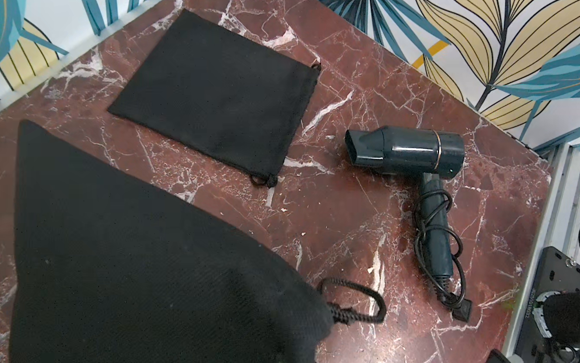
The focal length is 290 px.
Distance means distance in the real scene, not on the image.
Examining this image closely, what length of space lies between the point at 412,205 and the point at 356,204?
0.088 metres

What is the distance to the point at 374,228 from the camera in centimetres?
41.6

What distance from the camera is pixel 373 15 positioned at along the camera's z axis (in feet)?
1.960

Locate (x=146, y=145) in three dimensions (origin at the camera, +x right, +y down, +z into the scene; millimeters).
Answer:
(-195, -45, 404)

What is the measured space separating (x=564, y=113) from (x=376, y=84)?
0.330 m

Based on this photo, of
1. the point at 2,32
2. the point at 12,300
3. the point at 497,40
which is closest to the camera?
the point at 12,300

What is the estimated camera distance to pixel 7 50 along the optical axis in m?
0.393

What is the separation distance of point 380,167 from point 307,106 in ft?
0.480

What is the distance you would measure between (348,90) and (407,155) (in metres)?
0.163

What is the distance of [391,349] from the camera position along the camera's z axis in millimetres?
357

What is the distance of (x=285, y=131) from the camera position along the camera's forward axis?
1.440ft

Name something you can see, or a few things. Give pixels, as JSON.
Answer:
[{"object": "black pouch", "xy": [145, 296]}]

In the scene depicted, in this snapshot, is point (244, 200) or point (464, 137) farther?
point (464, 137)

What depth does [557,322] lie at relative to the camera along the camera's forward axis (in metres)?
0.363

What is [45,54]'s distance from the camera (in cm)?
43.5

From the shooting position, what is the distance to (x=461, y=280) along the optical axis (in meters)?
0.368

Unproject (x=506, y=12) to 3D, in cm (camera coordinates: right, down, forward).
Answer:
(33.7, -24.6, 46.5)

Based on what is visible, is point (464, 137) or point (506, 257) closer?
point (506, 257)
